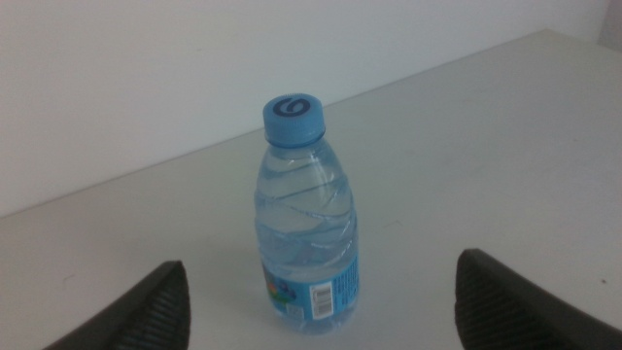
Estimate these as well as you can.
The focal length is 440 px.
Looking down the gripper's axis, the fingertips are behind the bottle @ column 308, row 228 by 0.132 metres.
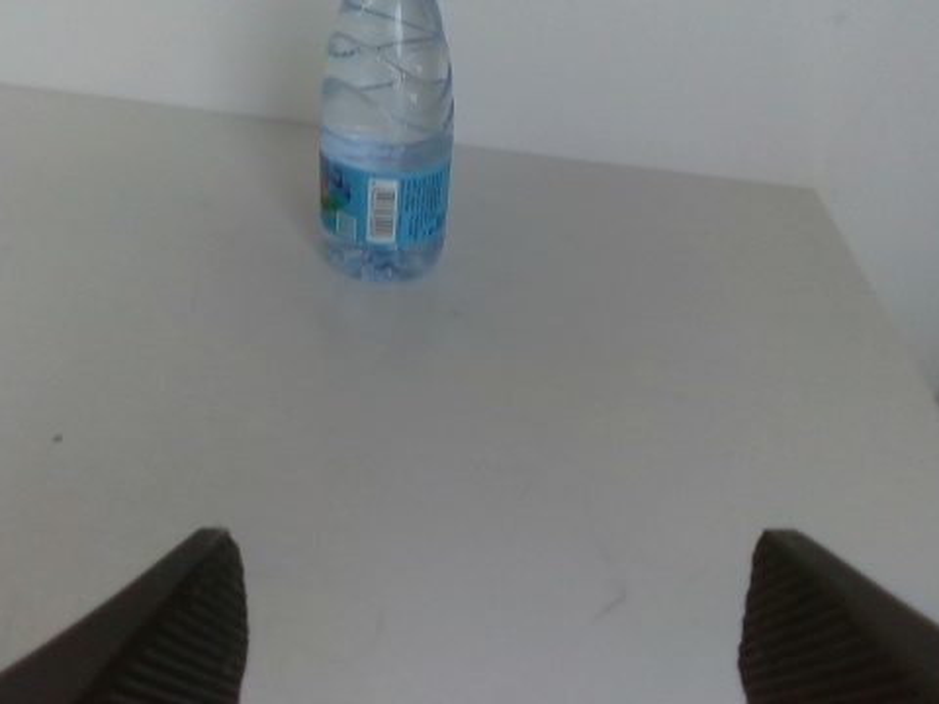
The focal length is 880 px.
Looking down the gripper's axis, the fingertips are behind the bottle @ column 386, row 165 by 0.311 metres.
